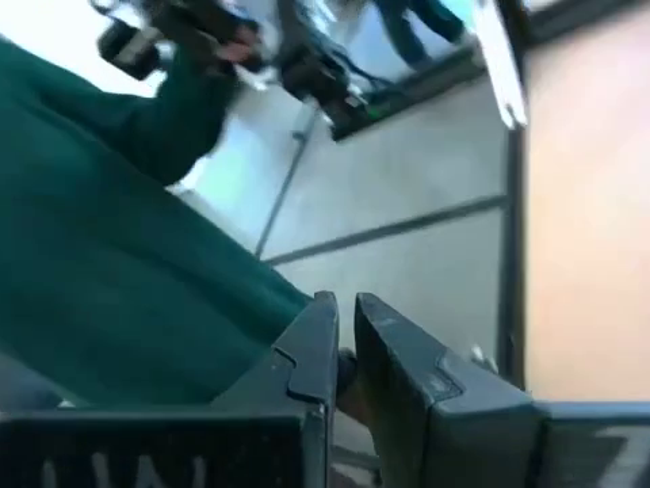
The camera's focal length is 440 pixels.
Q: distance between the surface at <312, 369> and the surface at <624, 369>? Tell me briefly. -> Straight line: 28.0cm.
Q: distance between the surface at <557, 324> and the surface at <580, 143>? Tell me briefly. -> Straight line: 18.7cm.
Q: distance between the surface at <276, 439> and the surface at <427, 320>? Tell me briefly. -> Straight line: 158.4cm.
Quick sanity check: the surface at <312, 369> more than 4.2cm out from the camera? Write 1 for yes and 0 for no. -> 1
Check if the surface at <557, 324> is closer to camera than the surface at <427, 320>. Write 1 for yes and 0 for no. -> 1
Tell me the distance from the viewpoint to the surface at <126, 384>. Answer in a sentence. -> It's roughly 49.5cm from the lens.
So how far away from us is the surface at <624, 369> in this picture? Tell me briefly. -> Depth: 27.1cm.
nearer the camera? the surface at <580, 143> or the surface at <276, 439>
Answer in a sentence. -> That would be the surface at <276, 439>.
